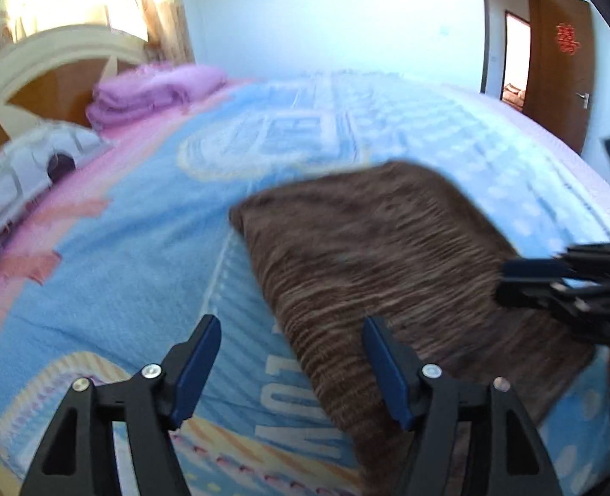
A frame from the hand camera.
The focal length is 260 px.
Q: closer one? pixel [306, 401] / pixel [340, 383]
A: Pixel [340, 383].
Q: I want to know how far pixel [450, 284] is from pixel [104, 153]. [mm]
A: 696 mm.
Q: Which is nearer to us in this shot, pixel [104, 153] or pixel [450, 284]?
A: Pixel [450, 284].
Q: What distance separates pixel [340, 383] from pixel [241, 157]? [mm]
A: 341 mm.
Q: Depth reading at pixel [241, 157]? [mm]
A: 363 mm.
